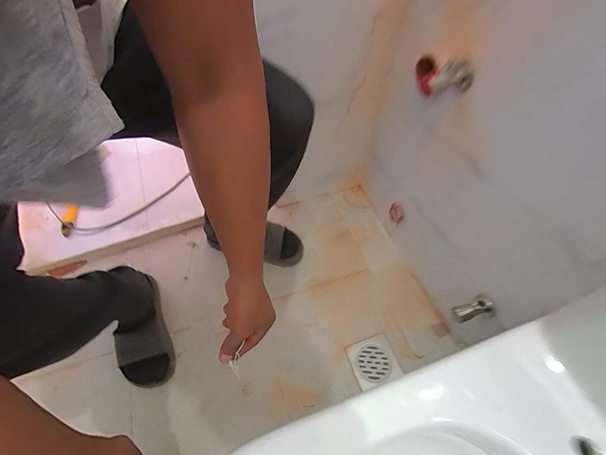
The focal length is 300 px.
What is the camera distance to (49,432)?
11.74 inches

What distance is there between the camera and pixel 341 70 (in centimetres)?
69.4

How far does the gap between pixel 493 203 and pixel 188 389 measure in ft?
2.268

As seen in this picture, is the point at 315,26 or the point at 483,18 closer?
the point at 483,18

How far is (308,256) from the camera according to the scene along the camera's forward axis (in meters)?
0.802

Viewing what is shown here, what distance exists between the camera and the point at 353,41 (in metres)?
0.634

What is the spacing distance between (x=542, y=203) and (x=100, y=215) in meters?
1.040

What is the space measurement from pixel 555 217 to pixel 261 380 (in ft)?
1.952

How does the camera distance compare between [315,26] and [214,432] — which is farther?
[315,26]

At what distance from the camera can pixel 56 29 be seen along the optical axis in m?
0.140

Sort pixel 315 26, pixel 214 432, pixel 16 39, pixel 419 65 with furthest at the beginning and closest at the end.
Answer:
pixel 315 26, pixel 214 432, pixel 419 65, pixel 16 39

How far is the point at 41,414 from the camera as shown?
0.966 ft

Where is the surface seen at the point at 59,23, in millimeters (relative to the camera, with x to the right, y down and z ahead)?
(-114, -95, 140)

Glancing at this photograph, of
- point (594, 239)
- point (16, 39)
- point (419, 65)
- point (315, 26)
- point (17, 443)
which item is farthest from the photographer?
point (315, 26)

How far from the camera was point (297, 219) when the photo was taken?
2.897ft

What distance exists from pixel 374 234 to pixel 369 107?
33.3cm

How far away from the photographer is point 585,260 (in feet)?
1.225

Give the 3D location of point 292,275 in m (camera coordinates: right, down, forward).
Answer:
(-0.026, 0.125, 0.772)

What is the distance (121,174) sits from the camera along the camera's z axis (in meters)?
0.908

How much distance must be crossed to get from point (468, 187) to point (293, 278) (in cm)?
44.2

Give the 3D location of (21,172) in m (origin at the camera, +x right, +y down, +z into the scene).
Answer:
(-0.140, -0.027, 0.148)

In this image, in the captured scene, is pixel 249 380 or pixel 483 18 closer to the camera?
pixel 483 18

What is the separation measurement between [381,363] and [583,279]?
40.2cm
